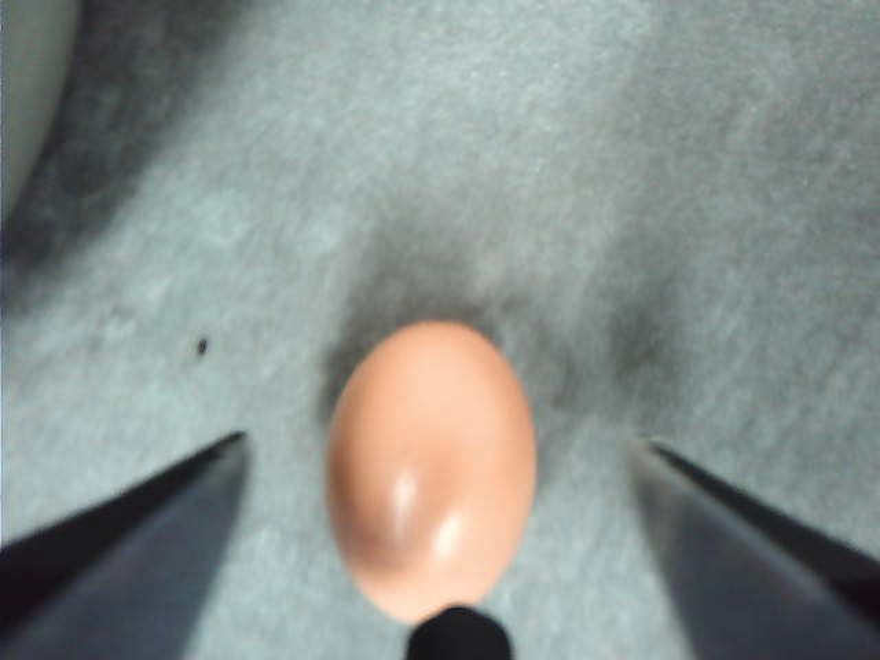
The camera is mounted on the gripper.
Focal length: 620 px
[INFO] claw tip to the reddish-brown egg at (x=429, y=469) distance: 0.011 metres.
